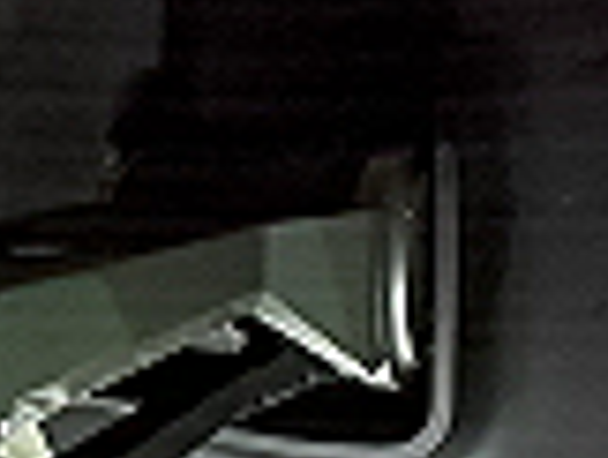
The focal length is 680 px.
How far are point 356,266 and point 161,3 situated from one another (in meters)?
0.277

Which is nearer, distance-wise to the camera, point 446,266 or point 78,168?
point 446,266

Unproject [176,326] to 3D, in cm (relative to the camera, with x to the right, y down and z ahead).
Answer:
(-3.5, 2.7, 18.4)

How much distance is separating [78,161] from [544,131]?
30.9cm

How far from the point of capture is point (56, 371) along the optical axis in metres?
0.140

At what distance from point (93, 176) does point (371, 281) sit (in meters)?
0.257

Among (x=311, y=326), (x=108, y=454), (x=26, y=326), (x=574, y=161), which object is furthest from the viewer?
(x=574, y=161)

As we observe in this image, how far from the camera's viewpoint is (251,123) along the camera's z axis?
1.411ft

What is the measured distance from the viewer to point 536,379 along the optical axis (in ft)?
1.160

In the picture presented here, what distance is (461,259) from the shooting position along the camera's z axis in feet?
1.195

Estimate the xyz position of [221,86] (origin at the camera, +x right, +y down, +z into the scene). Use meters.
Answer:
(-0.054, -0.092, 0.446)

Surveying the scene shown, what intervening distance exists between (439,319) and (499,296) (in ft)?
0.121

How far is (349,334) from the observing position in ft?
0.921

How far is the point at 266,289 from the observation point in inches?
9.07

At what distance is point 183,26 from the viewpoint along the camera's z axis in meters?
0.462

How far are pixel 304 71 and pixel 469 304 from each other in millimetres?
173

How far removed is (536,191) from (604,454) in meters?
0.140

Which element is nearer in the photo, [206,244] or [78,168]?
[206,244]

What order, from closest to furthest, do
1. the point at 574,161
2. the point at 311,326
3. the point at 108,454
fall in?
the point at 108,454, the point at 311,326, the point at 574,161

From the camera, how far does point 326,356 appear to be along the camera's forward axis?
10.87 inches

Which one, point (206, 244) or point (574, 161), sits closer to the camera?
point (206, 244)

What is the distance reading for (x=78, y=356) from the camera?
147 mm

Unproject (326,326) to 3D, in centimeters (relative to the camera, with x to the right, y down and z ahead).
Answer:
(0.9, 3.9, 26.6)
